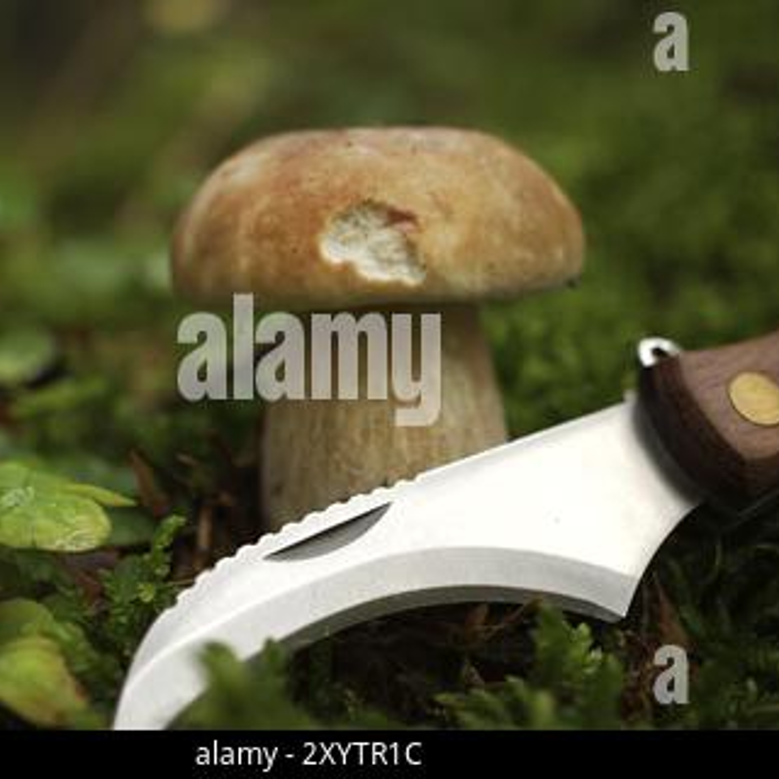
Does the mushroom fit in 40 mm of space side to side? nope
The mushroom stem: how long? 42 mm
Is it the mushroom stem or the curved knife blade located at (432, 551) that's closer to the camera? the curved knife blade
